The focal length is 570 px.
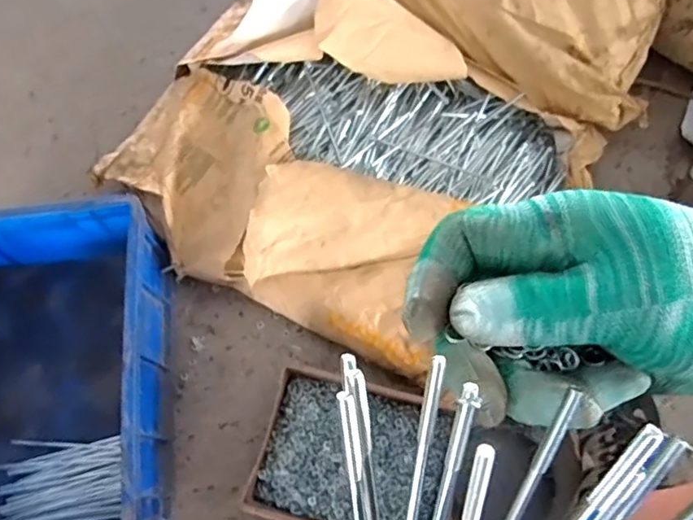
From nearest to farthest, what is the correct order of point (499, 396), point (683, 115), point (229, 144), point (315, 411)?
point (499, 396) < point (315, 411) < point (229, 144) < point (683, 115)

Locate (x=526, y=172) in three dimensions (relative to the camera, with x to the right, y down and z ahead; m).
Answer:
(0.270, -0.132, 0.851)

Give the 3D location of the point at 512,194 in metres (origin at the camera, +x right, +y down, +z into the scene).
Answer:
(0.243, -0.097, 0.835)

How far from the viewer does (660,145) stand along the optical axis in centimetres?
90.3

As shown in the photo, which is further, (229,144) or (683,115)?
(683,115)

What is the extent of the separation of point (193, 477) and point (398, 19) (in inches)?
26.45

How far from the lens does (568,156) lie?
835mm

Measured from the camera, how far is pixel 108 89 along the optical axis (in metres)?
0.972

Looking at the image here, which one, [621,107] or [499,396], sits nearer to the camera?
[499,396]

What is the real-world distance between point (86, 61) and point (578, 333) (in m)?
1.011

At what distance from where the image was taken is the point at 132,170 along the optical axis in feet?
2.735

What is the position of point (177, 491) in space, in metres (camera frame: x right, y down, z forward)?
(-0.214, 0.294, 0.739)

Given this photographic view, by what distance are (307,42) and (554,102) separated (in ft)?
1.219

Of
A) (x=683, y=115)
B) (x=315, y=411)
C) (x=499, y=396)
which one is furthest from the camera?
(x=683, y=115)

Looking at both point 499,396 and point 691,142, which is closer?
point 499,396

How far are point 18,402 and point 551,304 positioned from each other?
2.619ft

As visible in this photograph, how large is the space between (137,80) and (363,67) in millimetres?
426

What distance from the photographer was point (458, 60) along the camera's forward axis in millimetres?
822

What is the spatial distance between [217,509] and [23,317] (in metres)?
0.386

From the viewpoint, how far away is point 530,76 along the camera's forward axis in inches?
32.71

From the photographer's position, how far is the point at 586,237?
20.9 centimetres

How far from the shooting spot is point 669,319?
189 millimetres

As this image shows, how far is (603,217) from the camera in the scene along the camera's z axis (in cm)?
20.7
